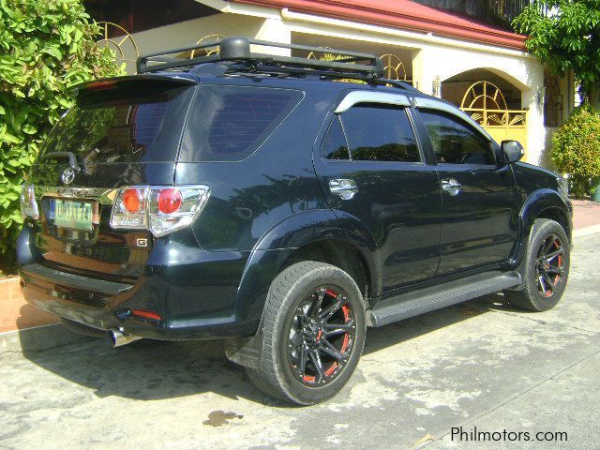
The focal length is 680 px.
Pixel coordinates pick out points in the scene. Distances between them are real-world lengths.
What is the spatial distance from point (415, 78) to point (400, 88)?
683 cm

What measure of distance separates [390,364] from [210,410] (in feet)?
4.55

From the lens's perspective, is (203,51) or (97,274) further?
(203,51)

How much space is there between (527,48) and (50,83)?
10740 millimetres

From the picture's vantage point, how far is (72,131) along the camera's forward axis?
4191 millimetres

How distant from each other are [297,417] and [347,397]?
1.36ft

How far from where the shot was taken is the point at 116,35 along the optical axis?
12.4 metres

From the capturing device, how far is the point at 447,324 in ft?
18.8

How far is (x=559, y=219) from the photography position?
6227mm

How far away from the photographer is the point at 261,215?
3658 millimetres

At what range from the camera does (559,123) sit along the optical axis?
1625cm

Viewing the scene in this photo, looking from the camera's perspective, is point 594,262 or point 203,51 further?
point 203,51

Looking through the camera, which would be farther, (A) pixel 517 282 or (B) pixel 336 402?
(A) pixel 517 282

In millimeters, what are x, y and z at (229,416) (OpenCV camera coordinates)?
(-405, 1098, 3869)

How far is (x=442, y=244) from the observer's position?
15.9ft

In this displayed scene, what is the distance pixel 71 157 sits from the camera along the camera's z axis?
392 centimetres

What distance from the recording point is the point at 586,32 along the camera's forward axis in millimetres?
13773

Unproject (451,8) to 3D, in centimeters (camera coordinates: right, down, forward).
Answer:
(342, -488, 1524)

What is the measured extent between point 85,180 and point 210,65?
0.99 metres

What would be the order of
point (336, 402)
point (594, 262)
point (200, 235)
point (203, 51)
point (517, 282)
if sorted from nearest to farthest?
point (200, 235) < point (336, 402) < point (517, 282) < point (594, 262) < point (203, 51)

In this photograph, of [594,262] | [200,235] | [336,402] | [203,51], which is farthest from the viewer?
[203,51]

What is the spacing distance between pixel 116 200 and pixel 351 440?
5.77 ft

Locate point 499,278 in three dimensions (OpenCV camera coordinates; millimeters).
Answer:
(1608, 435, 5453)
